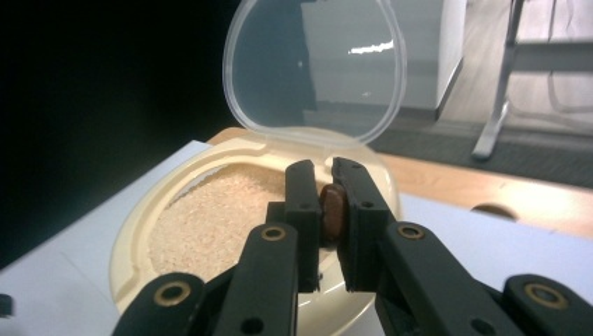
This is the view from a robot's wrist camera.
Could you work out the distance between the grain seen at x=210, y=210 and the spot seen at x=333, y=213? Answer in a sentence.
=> The grain seen at x=210, y=210 and the spot seen at x=333, y=213 are 0.165 metres apart.
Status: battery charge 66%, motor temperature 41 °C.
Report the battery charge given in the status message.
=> The battery charge is 66%.
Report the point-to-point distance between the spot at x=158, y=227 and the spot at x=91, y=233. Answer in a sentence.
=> The distance of the spot at x=158, y=227 from the spot at x=91, y=233 is about 0.331 metres.
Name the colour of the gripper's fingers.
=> The gripper's fingers are black.
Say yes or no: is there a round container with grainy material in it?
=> Yes, there is a round container with grainy material in it.
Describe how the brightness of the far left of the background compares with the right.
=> The far left of the background is almost black, while the right is much brighter.
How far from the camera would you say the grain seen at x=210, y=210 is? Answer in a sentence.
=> The z-distance from the camera to the grain seen at x=210, y=210 is 0.233 metres.
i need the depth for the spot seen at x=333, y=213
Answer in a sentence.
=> The distance between the lens and the spot seen at x=333, y=213 is 0.088 metres.
